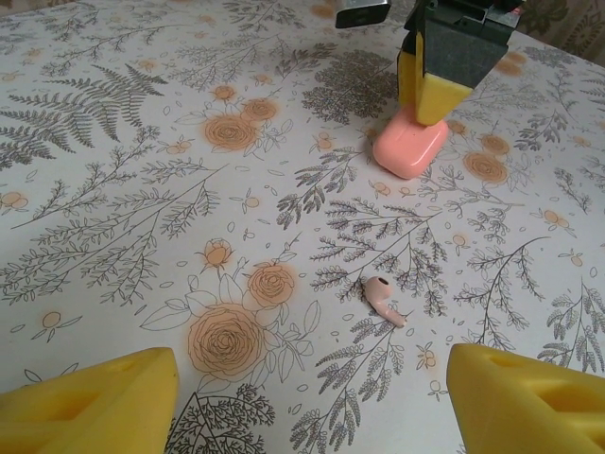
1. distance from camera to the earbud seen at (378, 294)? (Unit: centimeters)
approximately 21.3 cm
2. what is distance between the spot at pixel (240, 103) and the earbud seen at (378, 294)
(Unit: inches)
approximately 8.3 in
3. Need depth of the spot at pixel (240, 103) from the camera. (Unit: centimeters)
approximately 32.5 cm
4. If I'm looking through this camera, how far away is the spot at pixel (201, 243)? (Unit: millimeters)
approximately 229 mm
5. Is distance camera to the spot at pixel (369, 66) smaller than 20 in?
yes
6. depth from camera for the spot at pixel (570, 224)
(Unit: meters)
approximately 0.290 m
